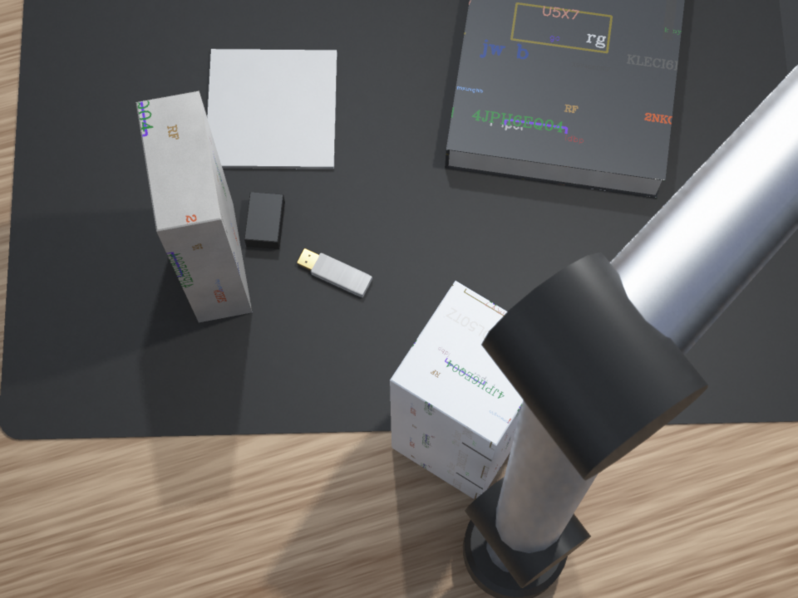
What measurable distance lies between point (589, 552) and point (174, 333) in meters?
0.326

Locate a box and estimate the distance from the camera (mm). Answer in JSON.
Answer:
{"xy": [194, 205], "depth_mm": 858}

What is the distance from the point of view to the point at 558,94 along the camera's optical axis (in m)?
1.048

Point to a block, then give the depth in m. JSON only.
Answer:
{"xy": [264, 220], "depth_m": 1.039}

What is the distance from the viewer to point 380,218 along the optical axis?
1057 mm

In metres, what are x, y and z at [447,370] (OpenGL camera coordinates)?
(0.028, -0.040, -0.827)

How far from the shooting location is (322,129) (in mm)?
1073

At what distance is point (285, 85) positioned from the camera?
3.555ft

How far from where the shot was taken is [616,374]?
46.3 cm

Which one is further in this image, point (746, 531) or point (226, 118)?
point (226, 118)

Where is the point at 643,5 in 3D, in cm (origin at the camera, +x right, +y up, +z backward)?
(17.9, 21.5, -107.0)

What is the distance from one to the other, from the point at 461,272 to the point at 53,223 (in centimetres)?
29.7

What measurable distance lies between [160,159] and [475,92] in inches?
10.87

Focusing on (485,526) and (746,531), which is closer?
(485,526)

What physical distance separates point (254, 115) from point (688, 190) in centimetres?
61.3

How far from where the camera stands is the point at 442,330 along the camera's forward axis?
2.737 ft

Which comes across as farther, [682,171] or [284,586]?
[682,171]

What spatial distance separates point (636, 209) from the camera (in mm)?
1059

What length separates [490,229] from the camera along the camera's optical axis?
105.5 centimetres
